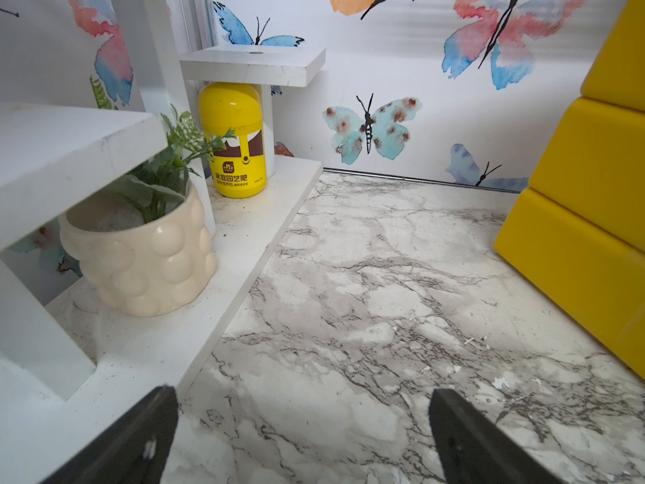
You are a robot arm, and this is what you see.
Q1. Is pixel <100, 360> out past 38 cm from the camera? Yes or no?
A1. no

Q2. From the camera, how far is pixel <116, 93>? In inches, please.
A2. around 12.1 in

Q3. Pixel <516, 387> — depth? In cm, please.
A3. around 21.0 cm

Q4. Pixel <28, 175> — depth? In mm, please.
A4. around 90 mm

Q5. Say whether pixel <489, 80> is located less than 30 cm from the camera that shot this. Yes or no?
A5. no

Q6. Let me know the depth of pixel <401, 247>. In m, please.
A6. around 0.324 m

